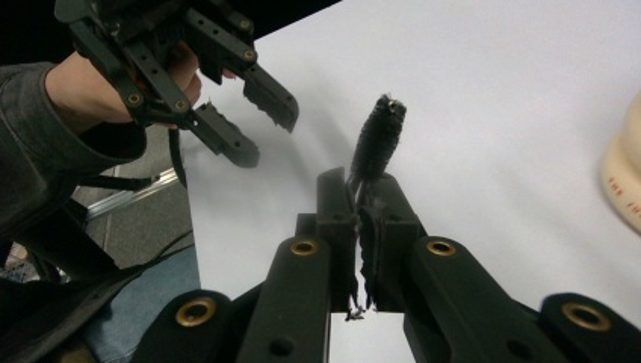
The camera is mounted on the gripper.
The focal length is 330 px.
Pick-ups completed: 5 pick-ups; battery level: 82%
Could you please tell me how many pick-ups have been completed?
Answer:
5 pick-ups
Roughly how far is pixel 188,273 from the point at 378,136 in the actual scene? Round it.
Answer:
13 in
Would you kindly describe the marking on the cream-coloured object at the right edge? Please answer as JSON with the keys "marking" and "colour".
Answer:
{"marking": "printed lettering", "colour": "reddish"}
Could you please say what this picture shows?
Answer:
A dark gripper holds a small black bristly object over a white surface, while a person's hand works another similar gripper at the upper left.
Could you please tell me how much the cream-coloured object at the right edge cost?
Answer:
Sorry, the photo can't show its price.
